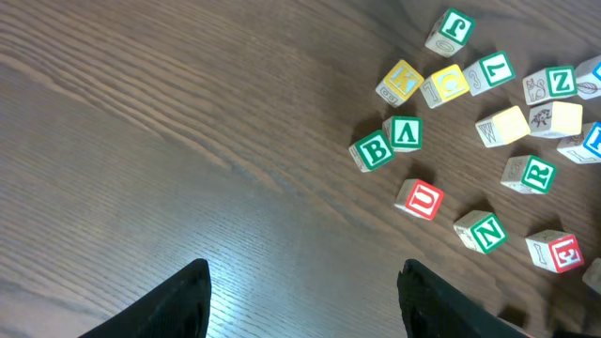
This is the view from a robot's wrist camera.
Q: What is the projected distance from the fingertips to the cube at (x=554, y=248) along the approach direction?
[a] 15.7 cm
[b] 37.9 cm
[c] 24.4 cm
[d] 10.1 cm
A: [a]
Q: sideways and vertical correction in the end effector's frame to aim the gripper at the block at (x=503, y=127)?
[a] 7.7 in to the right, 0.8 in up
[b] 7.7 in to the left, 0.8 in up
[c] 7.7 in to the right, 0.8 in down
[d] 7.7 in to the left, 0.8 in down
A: [c]
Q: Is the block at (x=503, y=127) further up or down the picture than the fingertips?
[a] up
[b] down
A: [a]
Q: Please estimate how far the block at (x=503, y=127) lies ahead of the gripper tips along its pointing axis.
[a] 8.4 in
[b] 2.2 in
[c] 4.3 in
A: [a]
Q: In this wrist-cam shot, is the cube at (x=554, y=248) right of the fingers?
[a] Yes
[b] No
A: [a]
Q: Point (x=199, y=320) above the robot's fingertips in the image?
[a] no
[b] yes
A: [a]
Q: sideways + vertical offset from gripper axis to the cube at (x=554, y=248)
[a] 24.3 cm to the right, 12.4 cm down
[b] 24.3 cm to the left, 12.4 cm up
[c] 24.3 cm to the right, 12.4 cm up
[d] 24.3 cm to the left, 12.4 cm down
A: [a]
